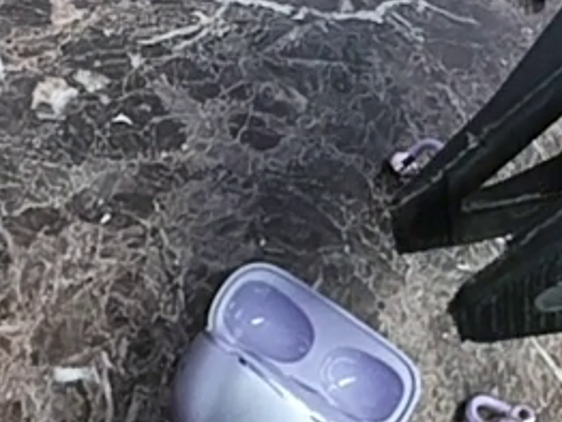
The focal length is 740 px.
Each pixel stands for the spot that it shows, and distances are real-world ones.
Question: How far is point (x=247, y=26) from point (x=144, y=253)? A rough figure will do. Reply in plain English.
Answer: Just about 111 mm.

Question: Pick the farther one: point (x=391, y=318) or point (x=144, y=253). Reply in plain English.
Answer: Probably point (x=391, y=318).

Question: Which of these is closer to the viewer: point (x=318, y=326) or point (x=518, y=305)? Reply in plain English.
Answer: Point (x=518, y=305) is closer to the camera.

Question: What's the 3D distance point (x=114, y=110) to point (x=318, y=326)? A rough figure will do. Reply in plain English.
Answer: Around 90 mm.

